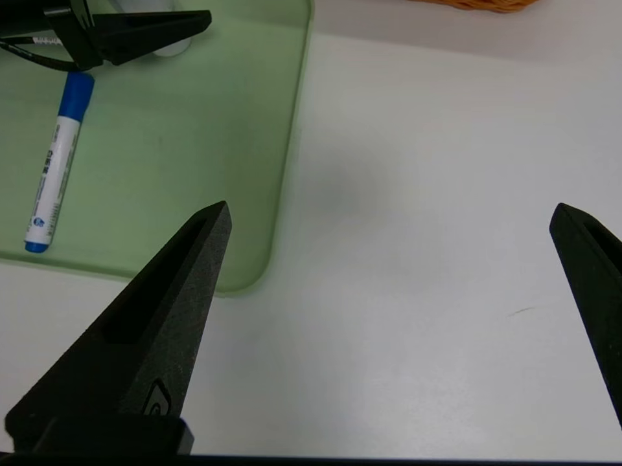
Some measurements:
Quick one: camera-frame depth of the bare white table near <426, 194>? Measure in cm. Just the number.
33.3
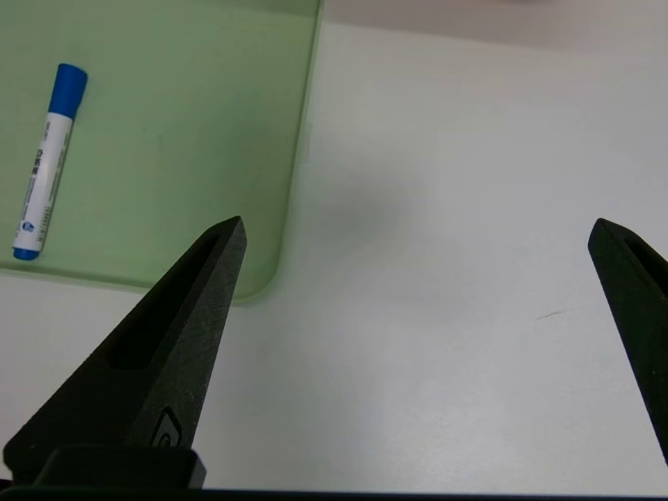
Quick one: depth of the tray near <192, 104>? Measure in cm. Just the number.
35.5
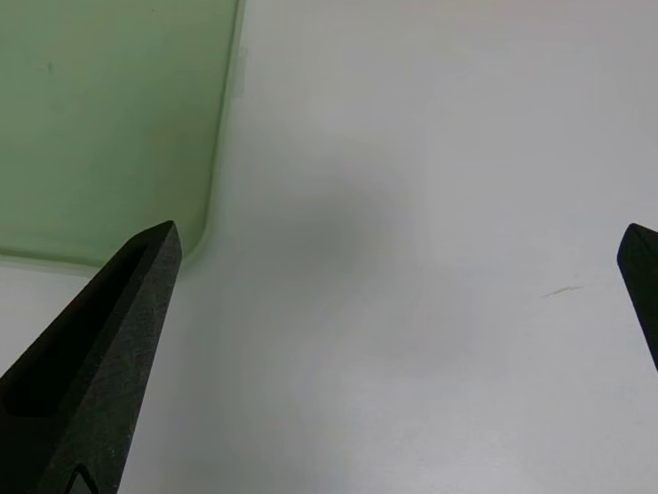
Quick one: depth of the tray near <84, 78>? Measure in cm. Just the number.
34.0
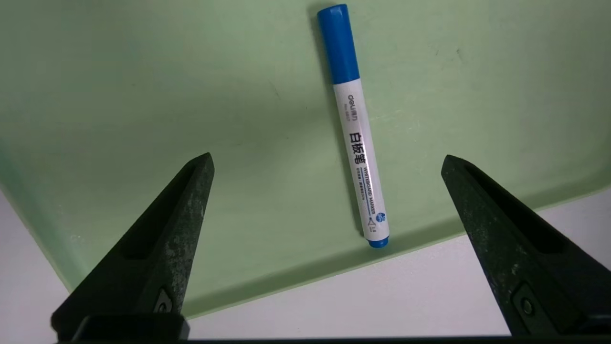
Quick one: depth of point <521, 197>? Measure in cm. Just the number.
21.5
